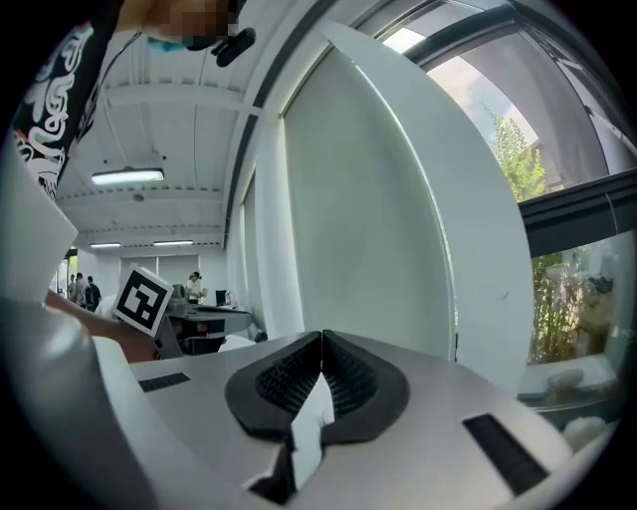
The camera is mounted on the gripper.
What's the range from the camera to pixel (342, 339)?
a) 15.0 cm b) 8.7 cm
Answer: b)
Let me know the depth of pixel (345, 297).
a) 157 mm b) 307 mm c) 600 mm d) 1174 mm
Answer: c)
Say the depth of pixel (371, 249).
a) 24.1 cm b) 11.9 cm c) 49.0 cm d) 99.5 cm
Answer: c)
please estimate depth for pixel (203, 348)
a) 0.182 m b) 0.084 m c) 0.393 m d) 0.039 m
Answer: a)
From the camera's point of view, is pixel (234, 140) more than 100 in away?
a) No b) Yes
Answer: a)
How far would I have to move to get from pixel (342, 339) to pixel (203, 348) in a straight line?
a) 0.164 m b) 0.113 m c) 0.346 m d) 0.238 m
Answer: d)
